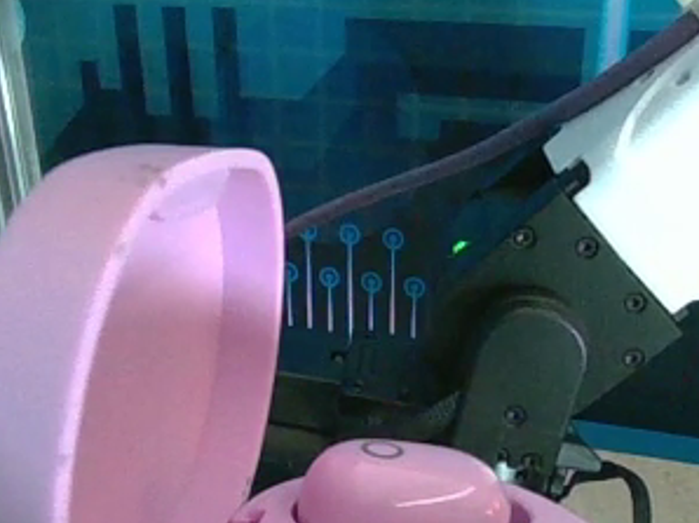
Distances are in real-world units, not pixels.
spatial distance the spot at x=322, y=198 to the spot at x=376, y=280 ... 7.8 cm.
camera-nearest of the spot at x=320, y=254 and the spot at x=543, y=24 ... The spot at x=543, y=24.
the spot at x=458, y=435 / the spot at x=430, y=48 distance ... 45.5 cm.
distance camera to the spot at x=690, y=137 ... 24.3 cm.
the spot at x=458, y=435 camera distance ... 25.9 cm.
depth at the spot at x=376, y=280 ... 74.3 cm.
